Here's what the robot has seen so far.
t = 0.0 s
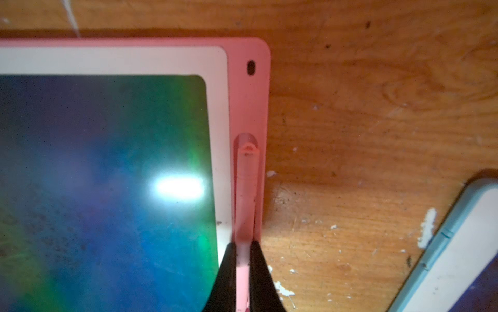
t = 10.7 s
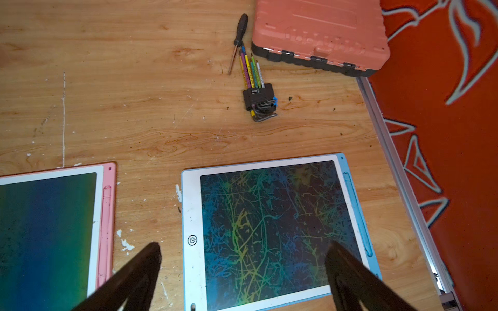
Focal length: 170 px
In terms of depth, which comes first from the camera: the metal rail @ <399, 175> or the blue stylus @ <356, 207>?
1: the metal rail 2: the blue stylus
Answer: 2: the blue stylus
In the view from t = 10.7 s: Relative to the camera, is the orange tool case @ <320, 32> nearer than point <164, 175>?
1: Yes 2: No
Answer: 2: No
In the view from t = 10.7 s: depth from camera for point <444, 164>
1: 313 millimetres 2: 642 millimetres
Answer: 1: 313 millimetres
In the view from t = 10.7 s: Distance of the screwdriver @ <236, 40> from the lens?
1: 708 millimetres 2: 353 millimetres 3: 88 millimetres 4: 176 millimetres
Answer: 2: 353 millimetres
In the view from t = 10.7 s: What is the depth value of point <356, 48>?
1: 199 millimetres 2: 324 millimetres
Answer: 2: 324 millimetres
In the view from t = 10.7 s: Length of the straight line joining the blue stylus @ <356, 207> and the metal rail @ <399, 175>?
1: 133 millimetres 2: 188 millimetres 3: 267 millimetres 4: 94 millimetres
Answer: 1: 133 millimetres
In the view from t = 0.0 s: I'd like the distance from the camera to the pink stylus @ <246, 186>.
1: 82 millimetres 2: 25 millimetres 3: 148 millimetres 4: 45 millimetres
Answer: 1: 82 millimetres
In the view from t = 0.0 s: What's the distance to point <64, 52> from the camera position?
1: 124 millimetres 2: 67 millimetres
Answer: 2: 67 millimetres
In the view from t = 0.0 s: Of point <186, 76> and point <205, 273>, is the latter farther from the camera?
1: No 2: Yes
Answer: 2: Yes
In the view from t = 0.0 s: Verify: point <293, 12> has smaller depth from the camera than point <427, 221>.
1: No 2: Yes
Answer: 2: Yes
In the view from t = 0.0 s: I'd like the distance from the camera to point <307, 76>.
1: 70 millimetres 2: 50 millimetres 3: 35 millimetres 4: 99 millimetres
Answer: 1: 70 millimetres
